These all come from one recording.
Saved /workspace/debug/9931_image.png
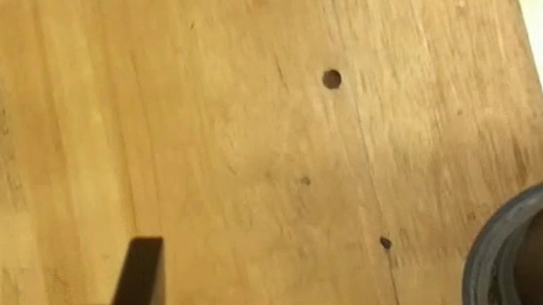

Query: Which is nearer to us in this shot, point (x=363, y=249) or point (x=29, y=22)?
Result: point (x=363, y=249)
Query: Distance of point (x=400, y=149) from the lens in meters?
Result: 0.313 meters
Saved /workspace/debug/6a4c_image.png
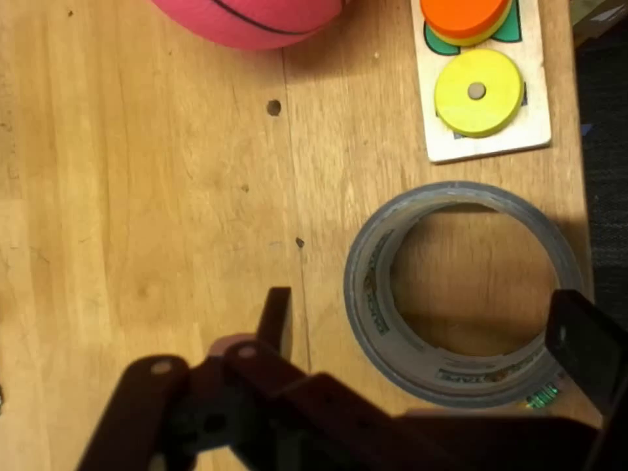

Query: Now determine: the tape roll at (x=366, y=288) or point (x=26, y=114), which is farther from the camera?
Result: point (x=26, y=114)
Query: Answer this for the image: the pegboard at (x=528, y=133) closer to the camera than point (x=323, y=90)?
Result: yep
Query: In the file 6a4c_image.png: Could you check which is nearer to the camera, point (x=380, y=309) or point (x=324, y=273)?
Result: point (x=380, y=309)
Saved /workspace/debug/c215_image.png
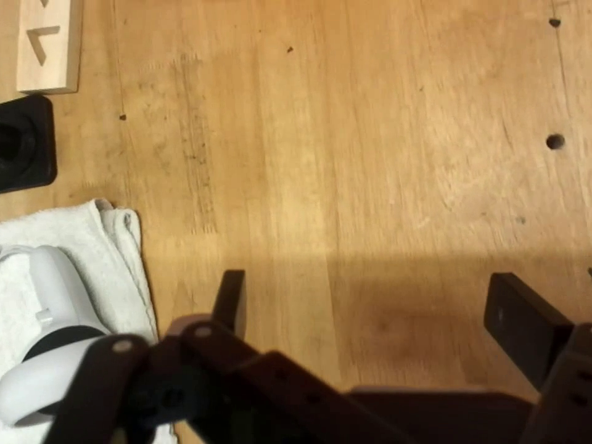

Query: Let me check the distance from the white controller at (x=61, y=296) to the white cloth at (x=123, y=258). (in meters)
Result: 0.051 meters
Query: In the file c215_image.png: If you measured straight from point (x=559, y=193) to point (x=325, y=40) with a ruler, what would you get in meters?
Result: 0.177 meters
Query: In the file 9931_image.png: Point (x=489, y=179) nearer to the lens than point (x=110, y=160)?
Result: yep
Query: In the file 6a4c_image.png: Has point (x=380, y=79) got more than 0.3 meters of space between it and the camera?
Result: nope
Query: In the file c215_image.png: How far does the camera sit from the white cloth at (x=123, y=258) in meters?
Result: 0.342 meters
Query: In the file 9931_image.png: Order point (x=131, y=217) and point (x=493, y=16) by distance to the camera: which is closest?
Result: point (x=493, y=16)
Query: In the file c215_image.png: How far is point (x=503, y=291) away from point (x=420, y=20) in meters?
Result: 0.210 meters
